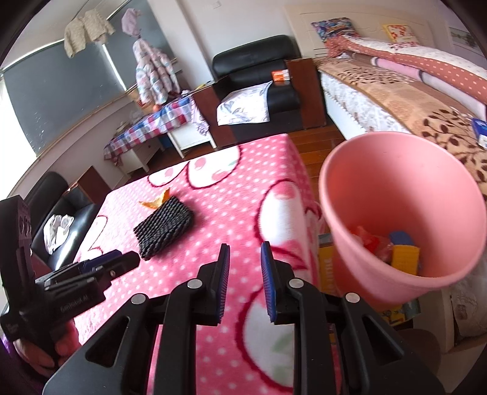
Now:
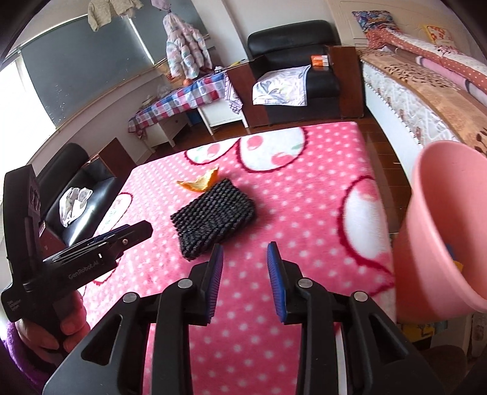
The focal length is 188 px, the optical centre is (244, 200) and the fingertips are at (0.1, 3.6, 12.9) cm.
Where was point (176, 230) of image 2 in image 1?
[138, 239]
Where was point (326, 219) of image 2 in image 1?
[245, 219]
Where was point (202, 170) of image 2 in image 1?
[160, 191]
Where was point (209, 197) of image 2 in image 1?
[161, 211]
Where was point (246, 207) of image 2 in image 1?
[185, 216]
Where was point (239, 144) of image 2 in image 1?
[188, 166]
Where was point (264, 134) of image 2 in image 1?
[208, 155]
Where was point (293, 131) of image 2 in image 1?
[231, 149]
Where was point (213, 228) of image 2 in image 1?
[161, 234]
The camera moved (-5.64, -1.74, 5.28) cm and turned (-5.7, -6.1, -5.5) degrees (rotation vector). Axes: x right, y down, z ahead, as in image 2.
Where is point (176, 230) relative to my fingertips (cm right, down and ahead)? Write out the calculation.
Match in image 1: (138, 239)
Lens distortion: too large to triangulate
Depth ≈ 21.6 cm
Right of the camera ≈ -8.2 cm
Down from the camera ≈ 3.7 cm
From the fingertips = (right, down, depth) - fingertips = (-8.2, 3.7, 21.6) - (0.1, 3.6, 12.9) = (-8.3, 0.1, 8.7) cm
Between the fingers? no
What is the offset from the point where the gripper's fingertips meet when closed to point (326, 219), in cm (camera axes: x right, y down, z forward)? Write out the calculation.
Match in image 1: (245, 219)
Lens distortion: too large to triangulate
Depth ≈ 17.2 cm
Right of the camera ≈ 8.0 cm
Down from the camera ≈ 1.9 cm
From the fingertips = (right, down, depth) - fingertips = (8.0, 1.9, 17.2) - (0.1, 3.6, 12.9) = (7.9, -1.7, 4.3) cm
Between the fingers? no
